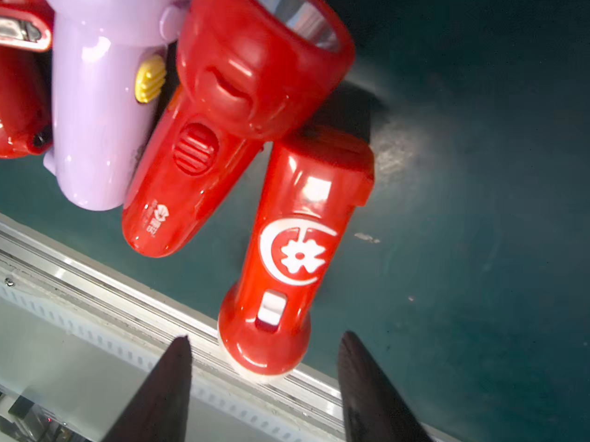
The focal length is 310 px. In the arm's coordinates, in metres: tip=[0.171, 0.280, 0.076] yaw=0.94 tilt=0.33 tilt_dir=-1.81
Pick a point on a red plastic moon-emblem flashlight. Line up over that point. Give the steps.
Red plastic moon-emblem flashlight: pixel (298, 245)
Going straight down, the gripper lands at: (293, 275)
Error right in the image ≈ 0.001 m
Error up in the image ≈ 0.014 m
Image right, in the arm's axes = (cos(yaw), sin(yaw)) = (cos(0.94), sin(0.94)) = (0.590, 0.808)
Image up, in the arm's axes = (-sin(yaw), cos(yaw)) = (-0.808, 0.590)
Move = error right * image right + error up * image up = 0.001 * (0.590, 0.808) + 0.014 * (-0.808, 0.590) = (-0.011, 0.009) m
Target = tip + move = (0.171, 0.280) + (-0.011, 0.009) = (0.160, 0.289) m
Distance to move = sqrt((-0.011)^2 + 0.009^2) = 0.014 m
Lined up to begin with (within 0.02 m)? 0.014 < 0.02, so yes
